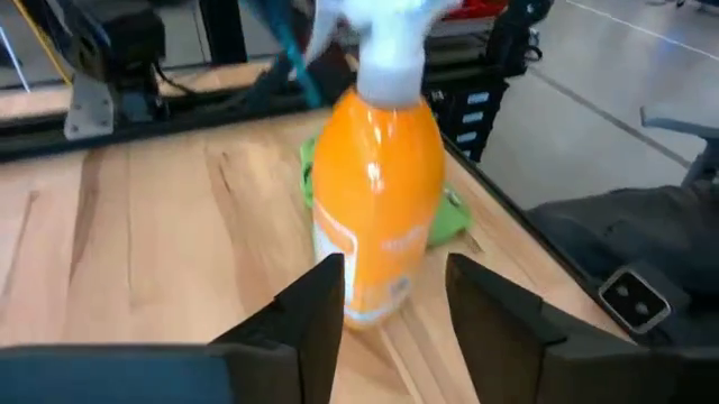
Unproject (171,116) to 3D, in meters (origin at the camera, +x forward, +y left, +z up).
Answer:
(0.473, 0.250, 0.117)

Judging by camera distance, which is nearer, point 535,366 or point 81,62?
point 535,366

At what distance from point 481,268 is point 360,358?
221 mm

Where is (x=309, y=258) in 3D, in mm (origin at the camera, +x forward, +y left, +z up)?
(351, 51, -51)

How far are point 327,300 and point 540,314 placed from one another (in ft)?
0.14

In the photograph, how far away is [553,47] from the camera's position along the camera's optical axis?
118.87 inches

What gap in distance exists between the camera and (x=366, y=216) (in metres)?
0.21

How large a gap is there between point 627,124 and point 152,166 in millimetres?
2588

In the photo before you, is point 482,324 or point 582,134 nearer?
point 482,324

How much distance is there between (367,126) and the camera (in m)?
0.19

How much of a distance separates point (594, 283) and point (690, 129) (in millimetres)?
749

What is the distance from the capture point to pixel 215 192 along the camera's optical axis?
1.337 feet

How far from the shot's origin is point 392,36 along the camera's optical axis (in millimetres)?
165

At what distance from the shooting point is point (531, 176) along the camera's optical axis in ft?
5.79

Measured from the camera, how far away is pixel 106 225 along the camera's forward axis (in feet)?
1.19

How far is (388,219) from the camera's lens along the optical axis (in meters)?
0.21

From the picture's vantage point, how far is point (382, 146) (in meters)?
0.19

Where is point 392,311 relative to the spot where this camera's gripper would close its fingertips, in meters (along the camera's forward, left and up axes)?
(0.193, -0.015, -0.069)

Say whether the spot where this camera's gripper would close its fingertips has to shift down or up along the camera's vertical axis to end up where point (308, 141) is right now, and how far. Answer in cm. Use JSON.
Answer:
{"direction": "up", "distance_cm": 10.2}

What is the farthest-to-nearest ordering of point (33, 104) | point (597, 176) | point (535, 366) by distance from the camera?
point (597, 176)
point (33, 104)
point (535, 366)

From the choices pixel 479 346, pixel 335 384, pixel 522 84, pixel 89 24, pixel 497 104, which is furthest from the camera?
pixel 522 84

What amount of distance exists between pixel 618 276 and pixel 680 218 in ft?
1.55

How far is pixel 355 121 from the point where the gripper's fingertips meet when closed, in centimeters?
10.6

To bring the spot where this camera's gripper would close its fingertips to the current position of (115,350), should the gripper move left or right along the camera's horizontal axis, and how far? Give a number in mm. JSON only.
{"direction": "left", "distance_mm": 34}

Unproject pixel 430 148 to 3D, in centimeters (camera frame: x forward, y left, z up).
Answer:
(20.5, -3.8, 3.2)

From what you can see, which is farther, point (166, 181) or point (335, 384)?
point (166, 181)

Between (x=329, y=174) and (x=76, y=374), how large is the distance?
0.18 meters
